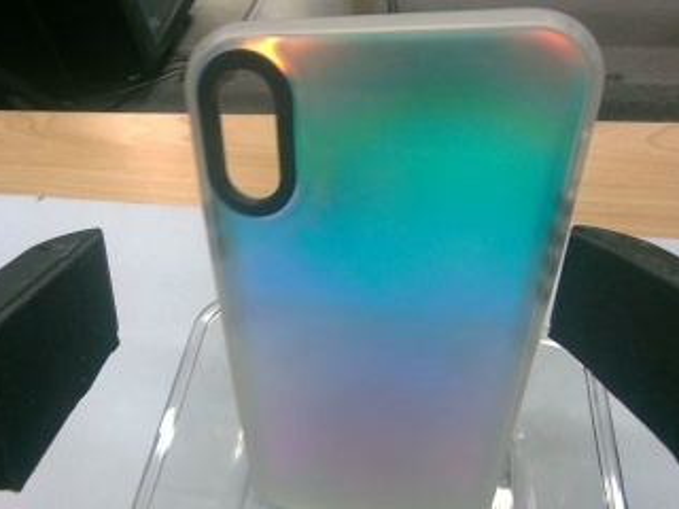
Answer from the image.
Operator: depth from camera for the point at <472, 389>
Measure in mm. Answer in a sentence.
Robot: The distance from the camera to the point at <472, 389> is 115 mm.
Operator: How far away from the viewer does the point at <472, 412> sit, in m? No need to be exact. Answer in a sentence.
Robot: From the viewpoint of this photo, the point at <472, 412> is 0.12 m away.
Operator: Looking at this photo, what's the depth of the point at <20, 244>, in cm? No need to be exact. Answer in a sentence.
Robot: The point at <20, 244> lies at roughly 24 cm from the camera.
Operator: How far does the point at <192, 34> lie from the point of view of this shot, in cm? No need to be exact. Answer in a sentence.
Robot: The point at <192, 34> lies at roughly 164 cm from the camera.
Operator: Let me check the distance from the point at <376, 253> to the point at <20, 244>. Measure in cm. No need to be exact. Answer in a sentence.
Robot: The actual distance between the point at <376, 253> and the point at <20, 244> is close to 23 cm.
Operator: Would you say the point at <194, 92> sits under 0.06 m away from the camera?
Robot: no
